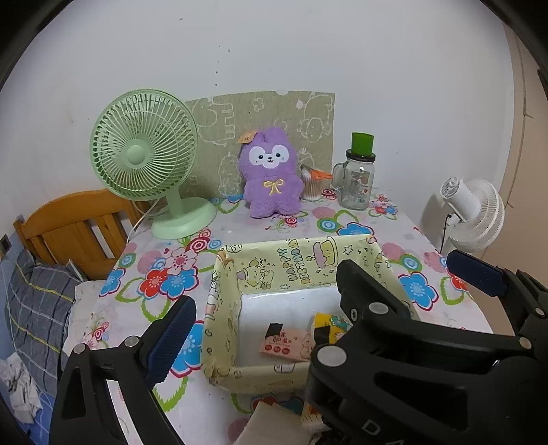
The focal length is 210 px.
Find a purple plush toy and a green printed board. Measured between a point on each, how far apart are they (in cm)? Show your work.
Purple plush toy: pixel (270, 178), depth ≈ 44.5 cm
Green printed board: pixel (212, 120), depth ≈ 45.6 cm
Offset across the image ≈ 22.7 cm
Depth offset = 45.6 − 44.5 = 1.1 cm
Total distance = √(offset across the image² + depth offset²) = √(22.7² + 1.1²) = 22.7 cm
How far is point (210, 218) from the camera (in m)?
0.479
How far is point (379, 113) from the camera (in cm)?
47.6
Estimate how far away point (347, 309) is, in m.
0.086
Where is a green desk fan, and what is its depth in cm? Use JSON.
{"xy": [144, 147], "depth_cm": 26.9}
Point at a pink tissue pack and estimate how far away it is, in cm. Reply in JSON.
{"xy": [286, 346], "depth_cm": 22.2}
